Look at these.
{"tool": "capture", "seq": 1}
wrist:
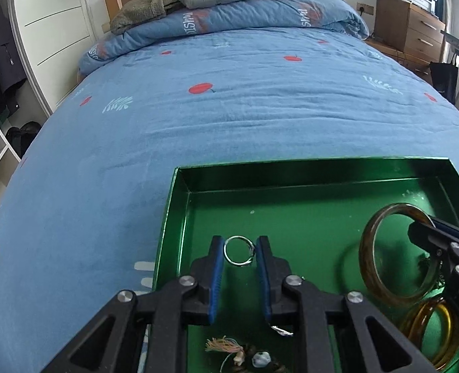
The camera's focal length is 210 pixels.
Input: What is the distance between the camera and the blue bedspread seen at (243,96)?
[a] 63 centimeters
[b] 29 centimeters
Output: b
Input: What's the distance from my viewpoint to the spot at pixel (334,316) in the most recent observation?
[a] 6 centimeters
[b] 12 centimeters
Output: a
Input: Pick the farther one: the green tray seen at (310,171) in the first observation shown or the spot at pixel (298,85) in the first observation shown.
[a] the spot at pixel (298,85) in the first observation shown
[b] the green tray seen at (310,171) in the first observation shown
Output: a
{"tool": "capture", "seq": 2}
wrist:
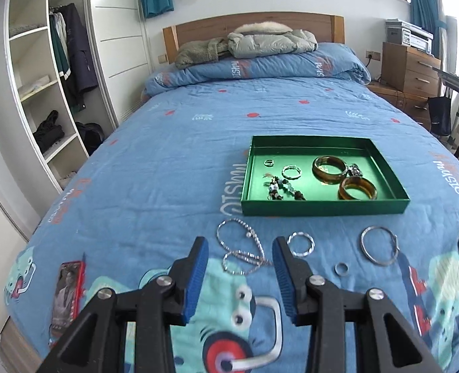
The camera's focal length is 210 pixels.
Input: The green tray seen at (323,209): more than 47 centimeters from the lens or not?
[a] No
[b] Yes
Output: a
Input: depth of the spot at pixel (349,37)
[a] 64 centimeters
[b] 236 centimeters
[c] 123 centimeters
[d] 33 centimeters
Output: c
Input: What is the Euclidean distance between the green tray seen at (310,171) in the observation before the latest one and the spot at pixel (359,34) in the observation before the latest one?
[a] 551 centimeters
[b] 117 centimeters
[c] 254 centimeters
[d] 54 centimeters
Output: b
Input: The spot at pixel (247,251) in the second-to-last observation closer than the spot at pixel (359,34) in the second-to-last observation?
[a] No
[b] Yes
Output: b
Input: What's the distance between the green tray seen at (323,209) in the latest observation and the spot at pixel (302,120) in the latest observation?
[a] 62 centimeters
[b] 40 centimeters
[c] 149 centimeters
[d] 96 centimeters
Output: b
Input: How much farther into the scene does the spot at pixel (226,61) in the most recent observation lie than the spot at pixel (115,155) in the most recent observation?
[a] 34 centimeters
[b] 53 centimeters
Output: b
